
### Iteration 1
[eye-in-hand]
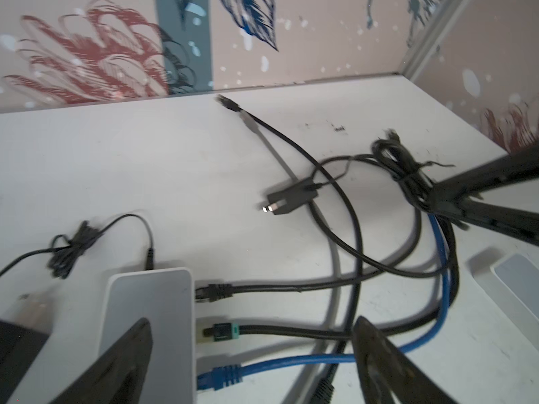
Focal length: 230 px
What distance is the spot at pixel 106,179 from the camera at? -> 25.7 centimeters
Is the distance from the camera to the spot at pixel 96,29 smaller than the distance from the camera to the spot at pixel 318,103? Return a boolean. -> True
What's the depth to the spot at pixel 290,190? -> 30.3 centimeters

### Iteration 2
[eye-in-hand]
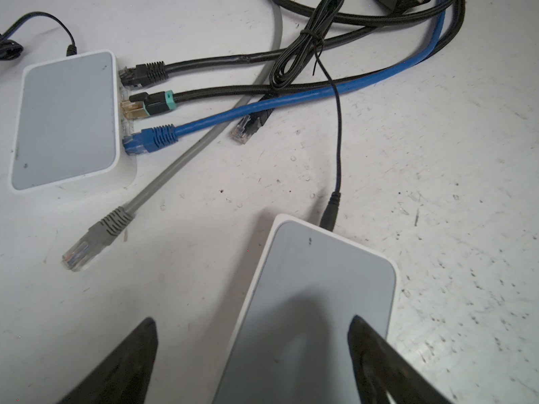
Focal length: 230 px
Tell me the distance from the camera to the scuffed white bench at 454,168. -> 16.9 centimeters
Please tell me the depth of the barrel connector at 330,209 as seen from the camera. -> 14.7 centimeters
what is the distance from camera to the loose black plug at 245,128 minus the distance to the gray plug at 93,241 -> 3.4 centimeters
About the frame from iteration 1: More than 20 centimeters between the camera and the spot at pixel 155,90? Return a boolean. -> True
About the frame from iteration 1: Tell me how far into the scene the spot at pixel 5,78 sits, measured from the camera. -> 28.5 centimeters

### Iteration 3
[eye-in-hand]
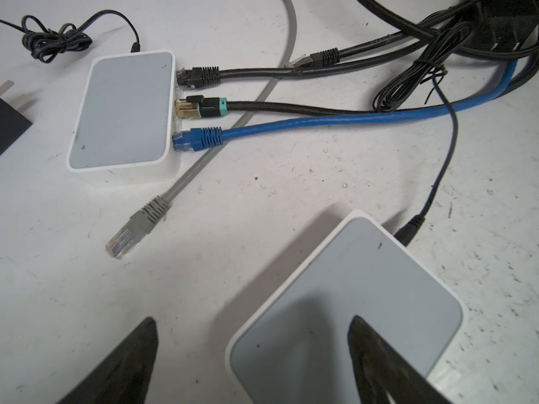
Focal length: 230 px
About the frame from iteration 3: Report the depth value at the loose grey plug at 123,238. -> 13.7 centimeters
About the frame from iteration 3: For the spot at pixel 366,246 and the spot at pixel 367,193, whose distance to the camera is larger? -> The spot at pixel 367,193
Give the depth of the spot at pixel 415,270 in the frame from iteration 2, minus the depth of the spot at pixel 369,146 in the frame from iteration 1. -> -26.8 centimeters
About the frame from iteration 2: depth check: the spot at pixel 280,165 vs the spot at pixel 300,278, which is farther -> The spot at pixel 280,165
